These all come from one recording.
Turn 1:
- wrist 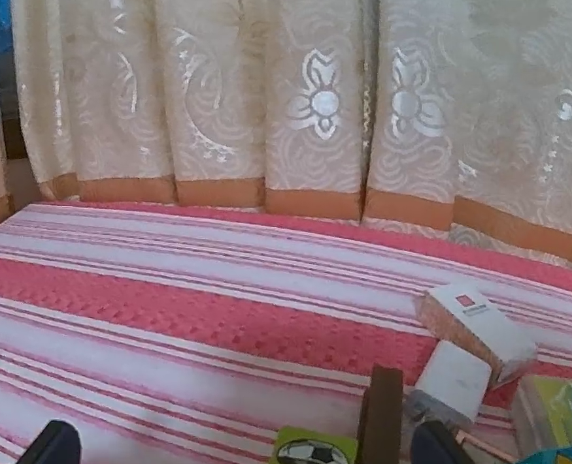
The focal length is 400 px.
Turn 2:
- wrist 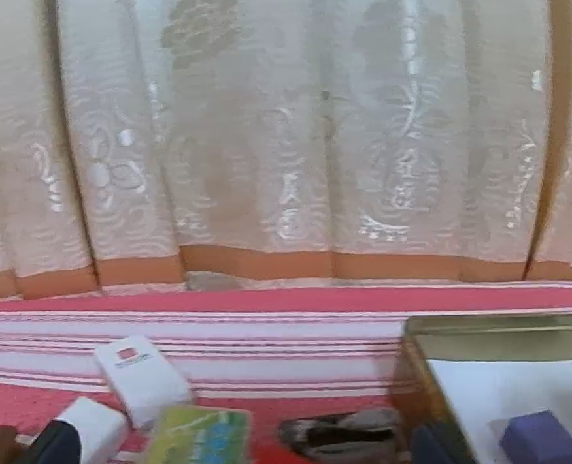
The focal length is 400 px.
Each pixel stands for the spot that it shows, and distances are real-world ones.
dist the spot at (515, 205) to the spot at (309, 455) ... 39.9 cm
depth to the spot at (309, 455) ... 16.5 cm
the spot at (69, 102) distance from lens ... 30.3 cm
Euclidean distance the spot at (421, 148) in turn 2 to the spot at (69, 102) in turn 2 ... 33.2 cm
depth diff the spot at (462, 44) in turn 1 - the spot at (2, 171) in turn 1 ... -5.3 cm
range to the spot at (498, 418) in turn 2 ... 21.4 cm
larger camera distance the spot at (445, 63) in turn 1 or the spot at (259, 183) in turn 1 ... The spot at (259, 183) in turn 1
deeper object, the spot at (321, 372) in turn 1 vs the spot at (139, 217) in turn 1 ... The spot at (139, 217) in turn 1
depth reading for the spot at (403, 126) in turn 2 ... 37.8 cm
